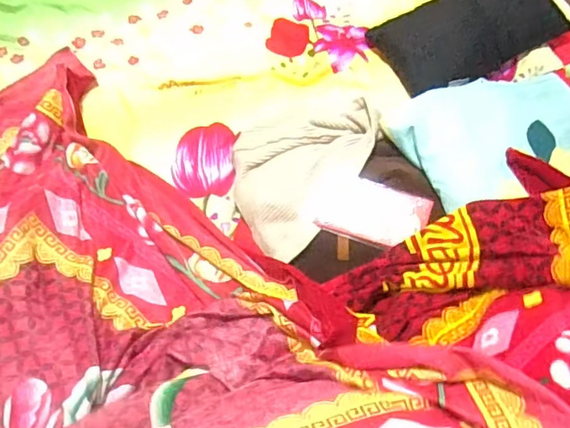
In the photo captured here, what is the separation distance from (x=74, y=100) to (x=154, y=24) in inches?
10.18

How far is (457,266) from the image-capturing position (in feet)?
2.402

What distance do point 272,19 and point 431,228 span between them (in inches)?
23.48

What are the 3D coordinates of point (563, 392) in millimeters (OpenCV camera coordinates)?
(314, 200, 565)

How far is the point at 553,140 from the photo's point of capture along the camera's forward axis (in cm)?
86.8

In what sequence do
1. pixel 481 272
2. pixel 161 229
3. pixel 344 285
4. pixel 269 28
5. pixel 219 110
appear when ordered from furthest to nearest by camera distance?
pixel 269 28 > pixel 219 110 > pixel 161 229 > pixel 344 285 > pixel 481 272

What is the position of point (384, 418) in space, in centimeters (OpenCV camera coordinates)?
(10.9, 22.4, 55.9)

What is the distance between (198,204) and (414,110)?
15.77 inches

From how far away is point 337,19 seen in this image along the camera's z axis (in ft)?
3.697

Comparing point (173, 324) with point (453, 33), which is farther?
point (453, 33)

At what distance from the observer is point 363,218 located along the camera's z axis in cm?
85.4

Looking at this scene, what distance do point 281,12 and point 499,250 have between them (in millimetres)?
699

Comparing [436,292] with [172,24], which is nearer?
[436,292]

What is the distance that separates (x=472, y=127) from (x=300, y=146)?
286 millimetres

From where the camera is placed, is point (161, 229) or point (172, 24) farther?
point (172, 24)

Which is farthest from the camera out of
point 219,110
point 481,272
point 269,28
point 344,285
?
point 269,28

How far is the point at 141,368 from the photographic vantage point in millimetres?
753

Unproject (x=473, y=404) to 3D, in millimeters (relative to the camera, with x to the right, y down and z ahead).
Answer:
(211, 213, 567)

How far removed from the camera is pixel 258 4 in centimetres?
115.6

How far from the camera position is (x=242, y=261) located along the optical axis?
0.838 metres

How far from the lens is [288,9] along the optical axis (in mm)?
1138

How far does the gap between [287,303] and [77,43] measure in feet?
2.421

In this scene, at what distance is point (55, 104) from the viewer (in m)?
0.990
